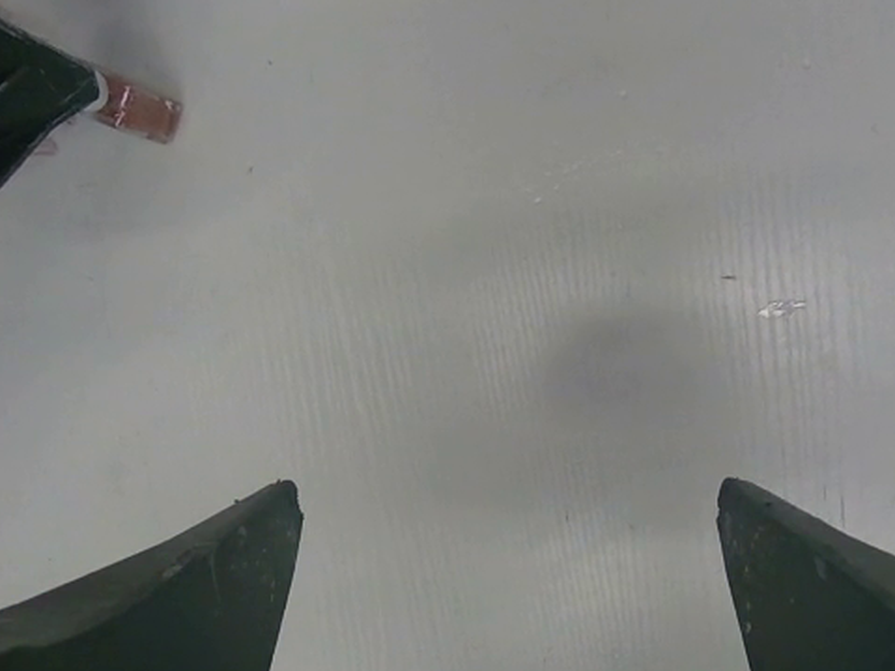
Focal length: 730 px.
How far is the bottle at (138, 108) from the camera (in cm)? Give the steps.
Physical size ≈ 3.1 cm
Edge pixels: (107, 98), (178, 122)
Size in pixels = √((178 - 107)² + (122 - 98)²) = 75 px
Distance = focal length · physical size / size in pixels = 730 · 3.1 / 75 = 30.2 cm
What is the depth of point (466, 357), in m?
0.316
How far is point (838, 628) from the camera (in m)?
0.093
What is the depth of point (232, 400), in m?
0.341
